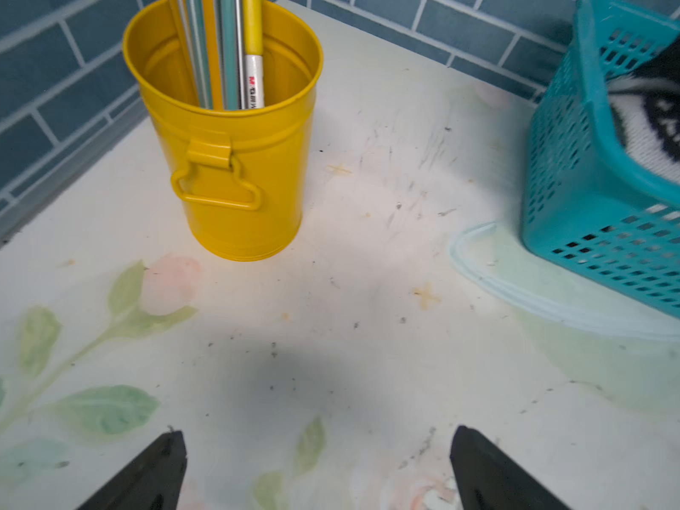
After going 5 cm forward, am I still short of the yellow pencil cup?
yes
For alignment with the teal basket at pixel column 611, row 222, how much vertical motion in the tool frame does the gripper need, in cm?
up by 2.6 cm
Tell me the horizontal and vertical moves to align the end effector with the yellow pencil cup. Report lengths in cm.
left by 3.9 cm and up by 7.3 cm
What is the lateral distance, with direction, from the gripper tips to the teal basket, in cm?
right by 20.9 cm
would 30 cm of forward travel leave the gripper short of the teal basket
no
